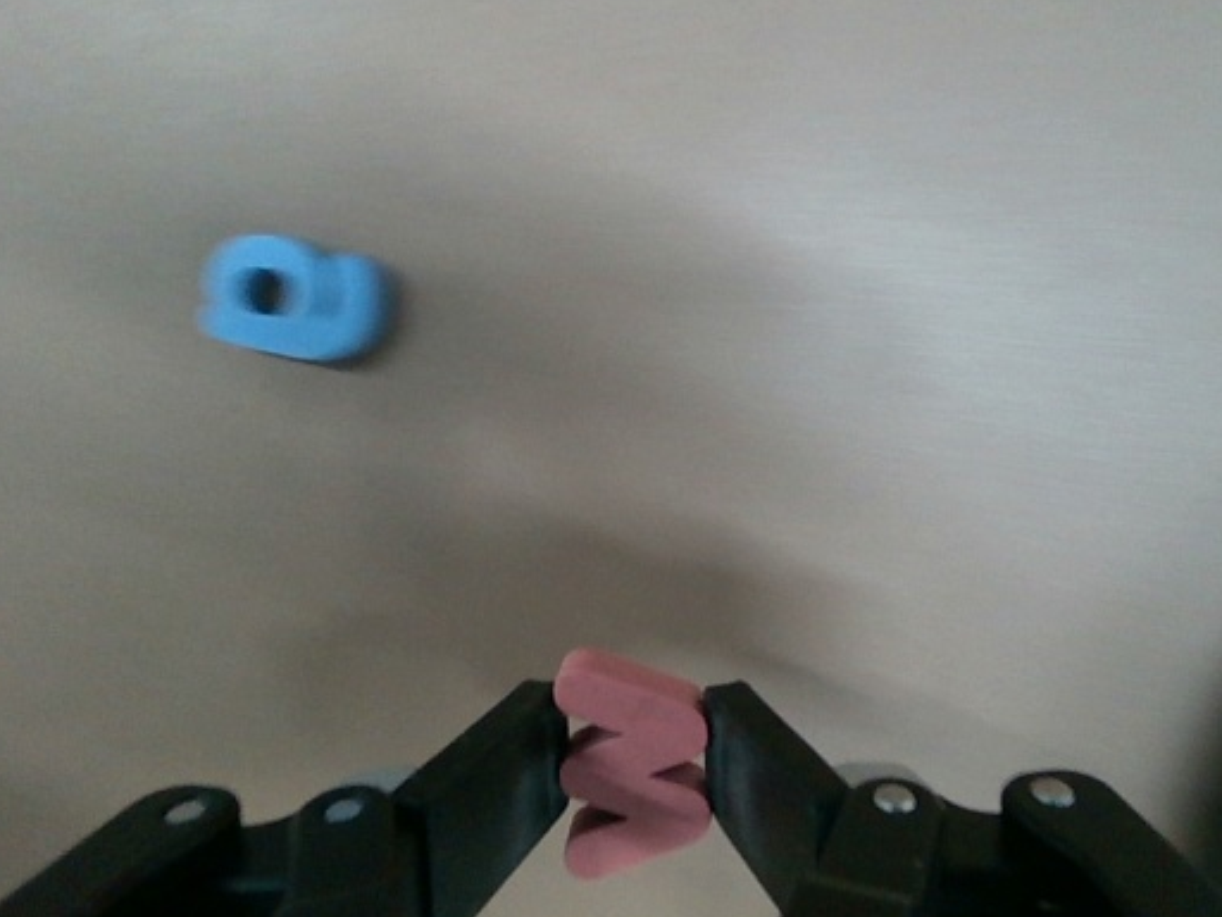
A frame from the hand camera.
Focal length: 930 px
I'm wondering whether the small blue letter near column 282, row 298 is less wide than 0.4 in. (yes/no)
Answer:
no
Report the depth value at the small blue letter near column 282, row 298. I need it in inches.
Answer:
7.5 in
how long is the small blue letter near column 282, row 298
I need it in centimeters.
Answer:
3.7 cm
